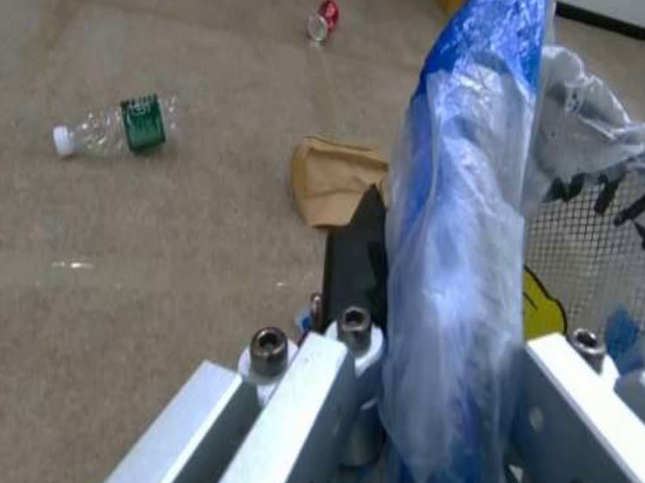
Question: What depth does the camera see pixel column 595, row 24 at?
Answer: I'd estimate 192.9 centimeters.

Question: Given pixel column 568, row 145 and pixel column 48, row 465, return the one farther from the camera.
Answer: Pixel column 48, row 465 is deeper.

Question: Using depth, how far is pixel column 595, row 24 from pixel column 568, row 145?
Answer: About 227.0 centimeters.

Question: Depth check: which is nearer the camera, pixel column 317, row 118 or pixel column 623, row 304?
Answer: Pixel column 623, row 304 is closest.

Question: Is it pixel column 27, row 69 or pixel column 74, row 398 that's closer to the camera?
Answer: Should be pixel column 74, row 398.

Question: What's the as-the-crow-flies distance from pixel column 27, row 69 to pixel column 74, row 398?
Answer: Approximately 52.7 centimeters.

